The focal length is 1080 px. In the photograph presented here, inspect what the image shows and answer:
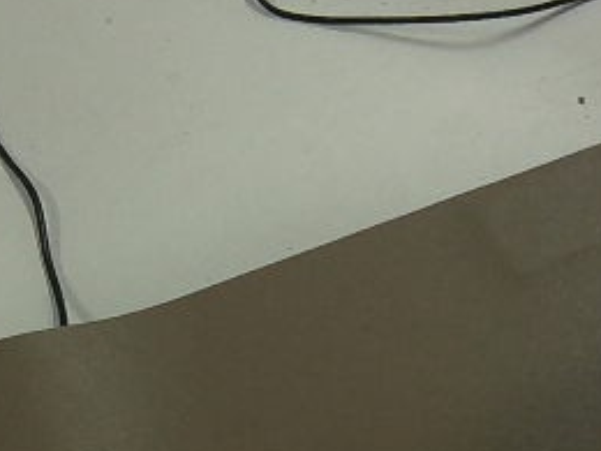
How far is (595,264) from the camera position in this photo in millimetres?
310

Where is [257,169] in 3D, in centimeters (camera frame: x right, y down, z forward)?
(-1.9, -2.5, 48.6)

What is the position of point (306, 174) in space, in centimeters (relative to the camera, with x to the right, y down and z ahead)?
(0.2, -2.2, 48.2)

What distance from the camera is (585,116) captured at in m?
0.482

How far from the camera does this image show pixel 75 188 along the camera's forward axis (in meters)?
0.494

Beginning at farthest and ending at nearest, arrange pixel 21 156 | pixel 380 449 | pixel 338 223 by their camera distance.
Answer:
pixel 21 156, pixel 338 223, pixel 380 449

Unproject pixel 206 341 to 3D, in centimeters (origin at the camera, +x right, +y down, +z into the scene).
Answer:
(-2.7, 3.4, 31.0)

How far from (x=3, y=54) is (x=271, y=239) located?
19.3 cm

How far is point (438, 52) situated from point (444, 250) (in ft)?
0.711

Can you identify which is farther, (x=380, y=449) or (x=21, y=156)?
(x=21, y=156)

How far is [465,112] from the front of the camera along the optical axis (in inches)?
19.37

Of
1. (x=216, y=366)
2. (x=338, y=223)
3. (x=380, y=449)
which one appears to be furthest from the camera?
(x=338, y=223)

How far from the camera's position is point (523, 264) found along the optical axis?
31.3 centimetres

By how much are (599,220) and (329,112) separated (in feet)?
0.669

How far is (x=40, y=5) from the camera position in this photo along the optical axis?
57.2 centimetres

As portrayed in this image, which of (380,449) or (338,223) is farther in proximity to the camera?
(338,223)

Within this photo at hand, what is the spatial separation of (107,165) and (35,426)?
219 millimetres

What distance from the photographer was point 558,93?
49.2 centimetres

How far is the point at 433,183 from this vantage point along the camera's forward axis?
1.542 ft

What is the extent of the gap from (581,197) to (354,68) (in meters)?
0.211

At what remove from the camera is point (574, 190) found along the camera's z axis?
1.066 feet

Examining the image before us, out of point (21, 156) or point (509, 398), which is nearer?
point (509, 398)

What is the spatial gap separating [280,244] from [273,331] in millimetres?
152
